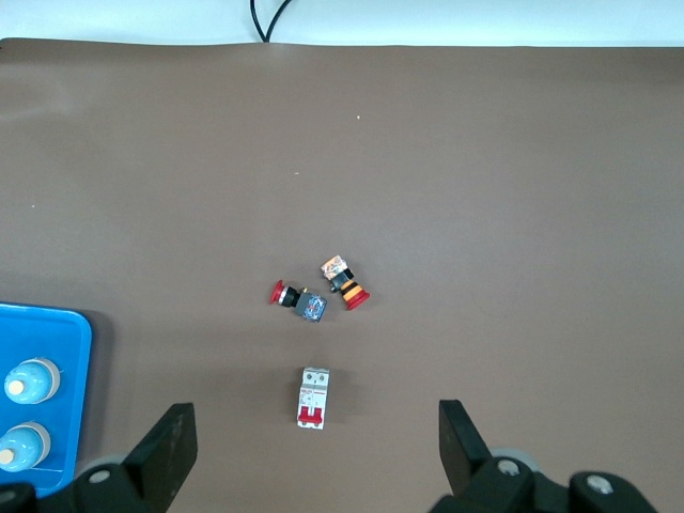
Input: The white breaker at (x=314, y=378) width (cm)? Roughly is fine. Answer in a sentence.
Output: A gripper closing on the white breaker at (x=314, y=378) needs an opening of about 3 centimeters.
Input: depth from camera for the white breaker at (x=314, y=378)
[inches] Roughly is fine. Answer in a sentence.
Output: From the lens, the white breaker at (x=314, y=378) is about 22 inches away.
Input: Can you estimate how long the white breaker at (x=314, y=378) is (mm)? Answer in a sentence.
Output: The span of the white breaker at (x=314, y=378) along its longest direction is 79 millimeters.
